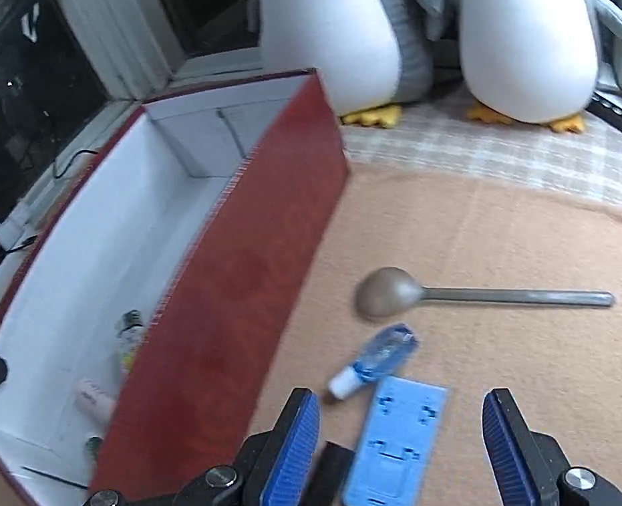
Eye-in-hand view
The spot at 252,456 sits 0.086m from the camera.
Straight-line distance, the spot at 611,338 to the spot at 252,456: 0.217m.
The spot at 155,321 lies at roughly 0.173m from the camera.
For the spot at 454,36 versus the spot at 611,338, closer to the camera is the spot at 611,338.
